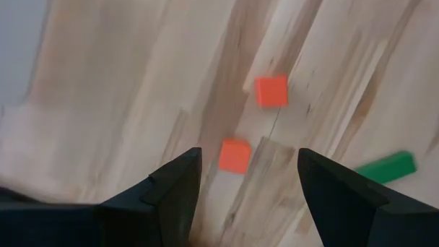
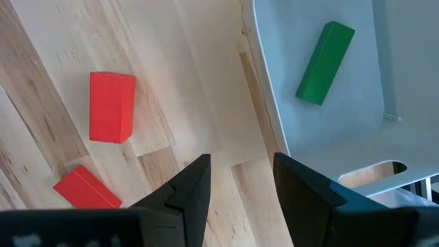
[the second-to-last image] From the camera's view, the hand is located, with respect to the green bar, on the left.
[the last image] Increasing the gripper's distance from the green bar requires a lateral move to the left.
